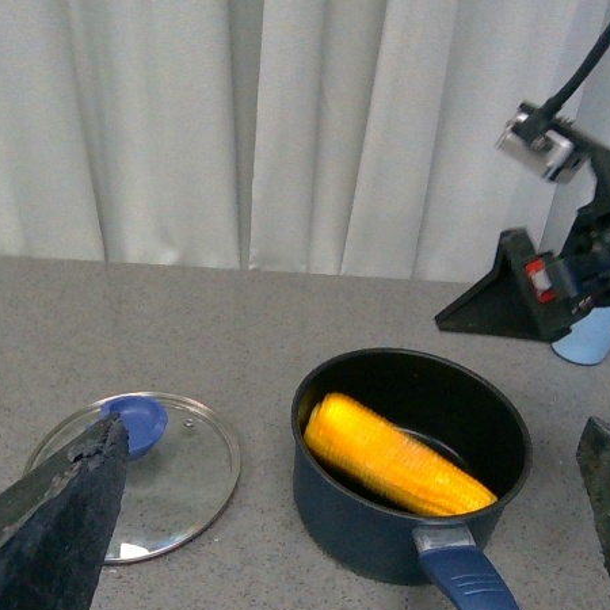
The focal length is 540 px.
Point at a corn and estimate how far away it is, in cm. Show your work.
Pixel: (346, 437)
Opposite edges: (381, 493), (414, 439)
Size in pixels = sqrt((414 - 381)**2 + (493 - 439)**2) = 63 px
Physical size ~ 4.7 cm
Depth = focal length * physical size / size in pixels = 540 * 4.7 / 63 = 40.3 cm
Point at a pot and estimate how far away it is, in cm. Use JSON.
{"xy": [433, 399], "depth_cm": 45.5}
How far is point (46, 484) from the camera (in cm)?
7.7
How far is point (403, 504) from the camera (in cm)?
36.8
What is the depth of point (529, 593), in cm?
37.0
